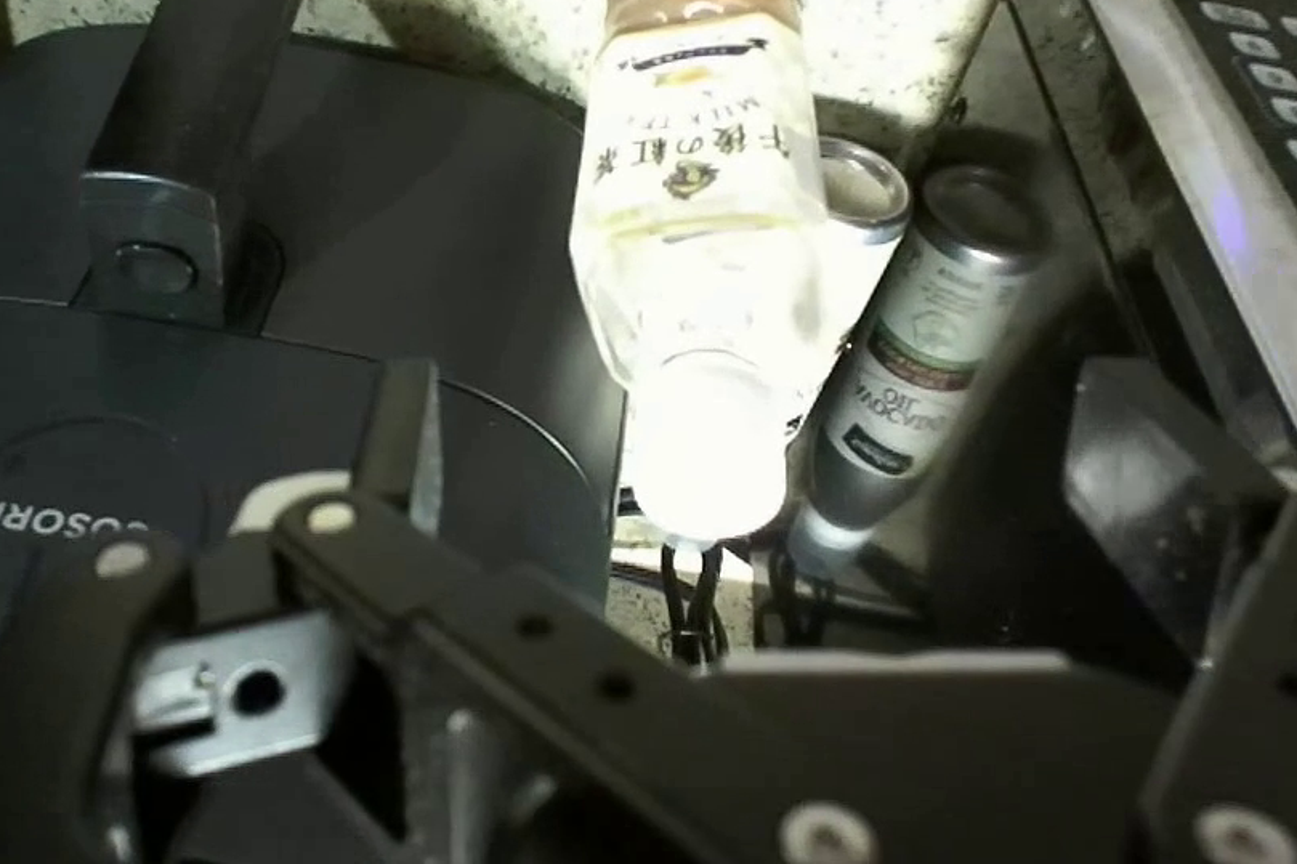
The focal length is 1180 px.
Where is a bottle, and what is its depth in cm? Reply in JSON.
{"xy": [701, 193], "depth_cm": 26.5}
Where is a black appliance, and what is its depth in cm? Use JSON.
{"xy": [223, 209], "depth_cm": 28.4}
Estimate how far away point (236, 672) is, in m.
0.11
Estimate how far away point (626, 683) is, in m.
0.09
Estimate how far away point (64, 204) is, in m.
0.33
